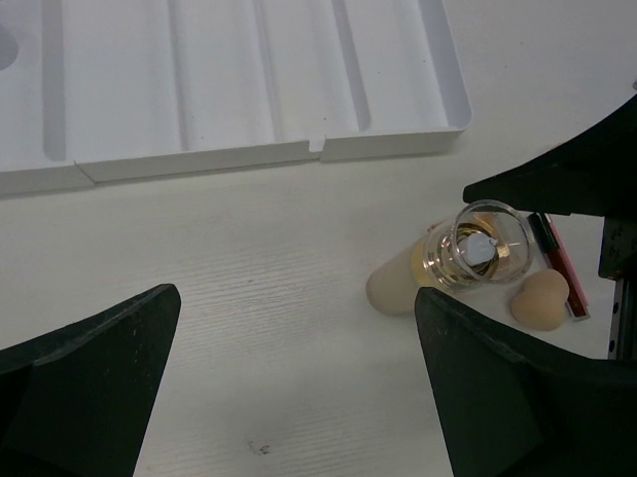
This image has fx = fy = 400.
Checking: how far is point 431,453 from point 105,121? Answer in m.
0.386 m
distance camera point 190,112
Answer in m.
0.358 m
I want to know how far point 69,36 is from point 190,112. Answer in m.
0.133 m
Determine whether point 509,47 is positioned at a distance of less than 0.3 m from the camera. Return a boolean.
false
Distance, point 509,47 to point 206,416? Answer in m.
0.461 m
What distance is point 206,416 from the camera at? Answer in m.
0.297 m
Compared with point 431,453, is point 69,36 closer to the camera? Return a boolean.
false
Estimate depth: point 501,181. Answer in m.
0.225 m
